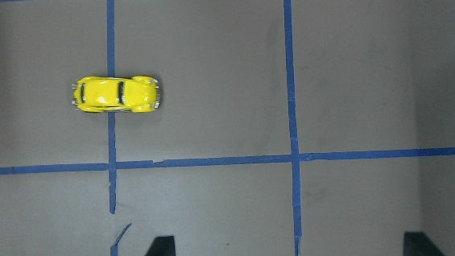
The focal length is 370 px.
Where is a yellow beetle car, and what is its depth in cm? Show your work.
Pixel: (97, 94)
Opposite edges: (73, 94), (159, 94)
Size in pixels = 159 - 73 = 86 px
Actual size ≈ 11.0 cm
Distance = focal length * actual size / size in pixels = 370 * 11.0 / 86 = 47.3 cm
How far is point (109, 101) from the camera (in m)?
0.48
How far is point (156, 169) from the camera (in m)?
0.50
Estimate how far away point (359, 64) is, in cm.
50.3
